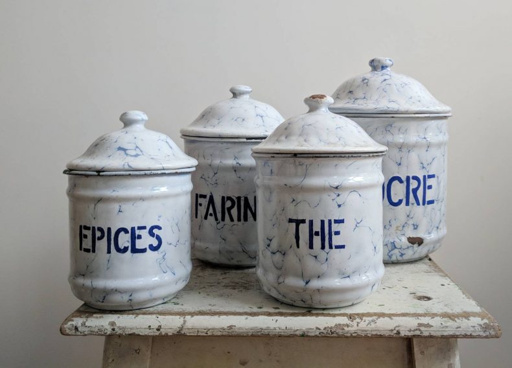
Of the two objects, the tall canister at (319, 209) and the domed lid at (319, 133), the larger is the tall canister.
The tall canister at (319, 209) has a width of 10.0 cm.
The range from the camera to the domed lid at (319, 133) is 64.5 cm.
